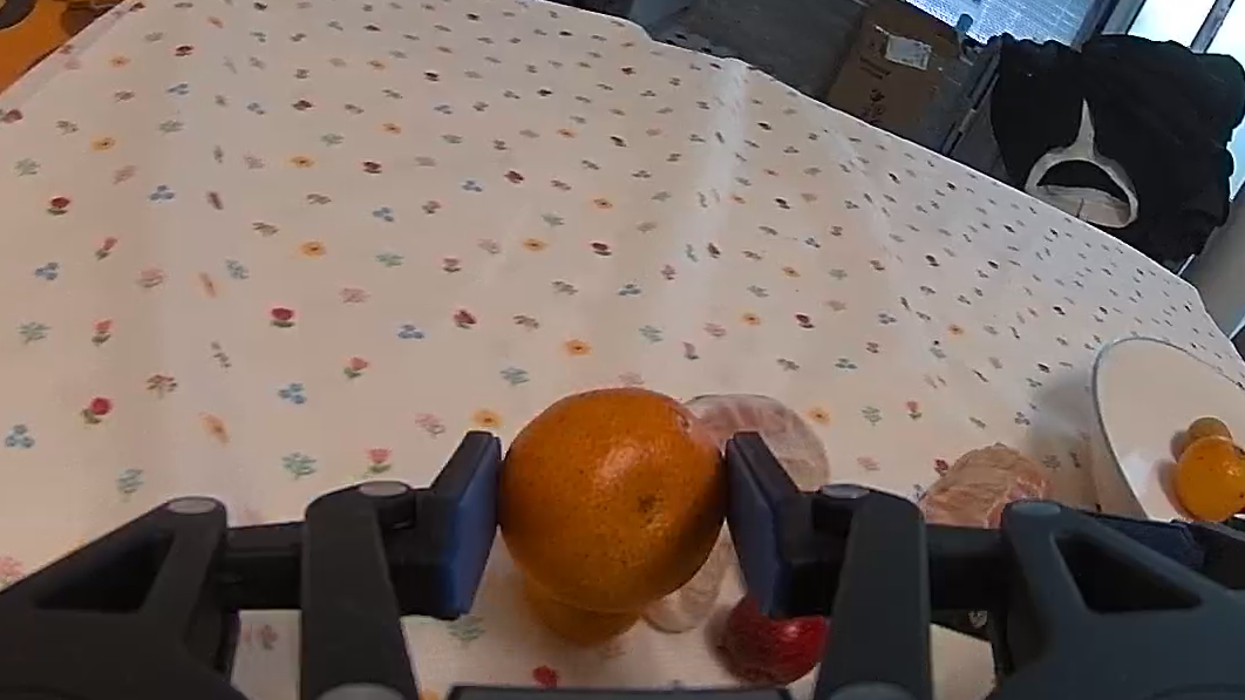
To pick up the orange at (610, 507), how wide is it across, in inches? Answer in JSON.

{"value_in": 1.5}

